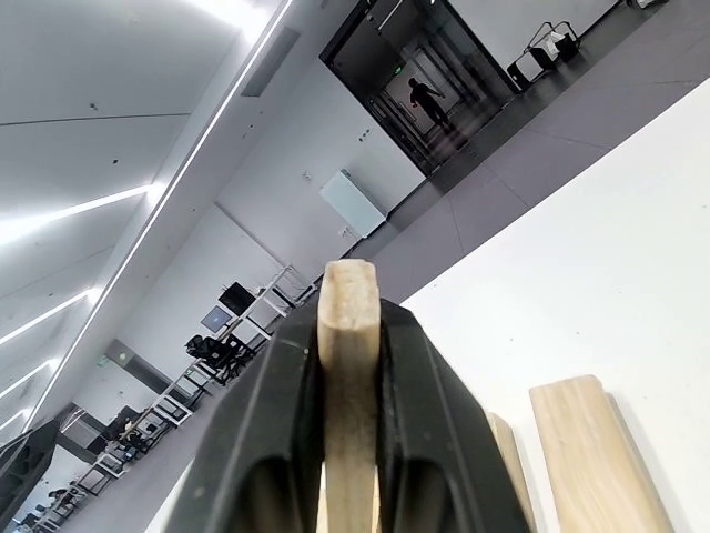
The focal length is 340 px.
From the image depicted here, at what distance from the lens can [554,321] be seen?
0.25 m

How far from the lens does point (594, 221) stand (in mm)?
303

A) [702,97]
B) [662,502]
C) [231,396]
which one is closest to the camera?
[231,396]

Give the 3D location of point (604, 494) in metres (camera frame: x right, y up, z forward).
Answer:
(0.109, -0.091, 0.145)

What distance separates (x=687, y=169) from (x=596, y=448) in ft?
0.80

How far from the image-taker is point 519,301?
0.988 feet

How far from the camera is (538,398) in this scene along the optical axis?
0.20 m

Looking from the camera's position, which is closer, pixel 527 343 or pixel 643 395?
pixel 643 395

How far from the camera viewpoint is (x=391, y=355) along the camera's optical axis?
0.222 feet

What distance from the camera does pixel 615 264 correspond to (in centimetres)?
24.9

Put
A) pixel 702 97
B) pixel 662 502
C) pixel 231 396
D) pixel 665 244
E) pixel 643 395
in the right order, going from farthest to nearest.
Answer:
1. pixel 702 97
2. pixel 665 244
3. pixel 643 395
4. pixel 662 502
5. pixel 231 396

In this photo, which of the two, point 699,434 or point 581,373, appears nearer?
point 699,434

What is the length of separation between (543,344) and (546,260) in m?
0.11

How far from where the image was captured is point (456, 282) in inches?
16.81

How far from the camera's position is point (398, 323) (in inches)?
2.95

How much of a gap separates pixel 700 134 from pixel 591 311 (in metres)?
0.20

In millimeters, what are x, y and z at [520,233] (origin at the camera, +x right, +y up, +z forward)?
(196, 61, 394)

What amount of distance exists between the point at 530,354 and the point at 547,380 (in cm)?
2.9

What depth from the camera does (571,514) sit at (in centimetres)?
14.9

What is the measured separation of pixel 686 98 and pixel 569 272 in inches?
9.69

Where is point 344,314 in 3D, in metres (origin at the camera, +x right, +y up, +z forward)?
(-0.002, -0.006, 0.071)

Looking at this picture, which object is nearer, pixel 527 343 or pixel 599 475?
pixel 599 475

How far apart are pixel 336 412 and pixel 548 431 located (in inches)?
6.42
